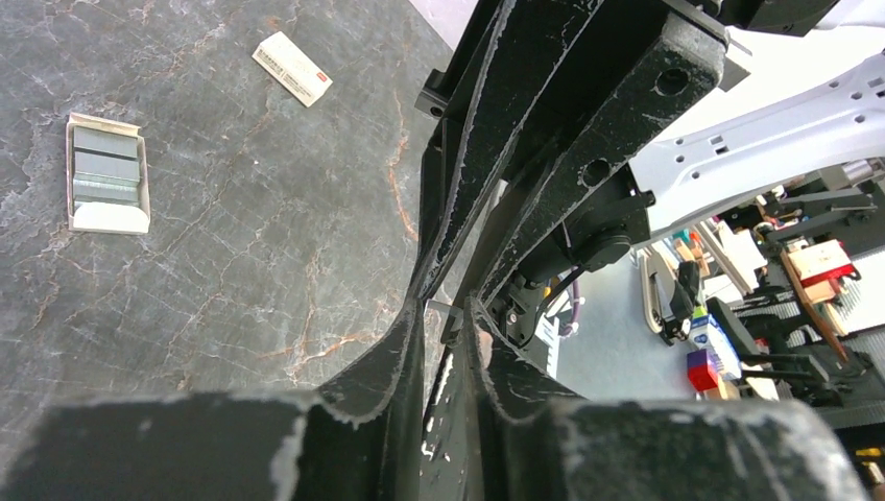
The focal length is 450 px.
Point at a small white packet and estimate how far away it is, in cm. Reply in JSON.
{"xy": [292, 67], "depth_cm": 34.8}
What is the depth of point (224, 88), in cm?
31.4
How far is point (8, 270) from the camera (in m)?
0.19
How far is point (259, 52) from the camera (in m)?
0.34
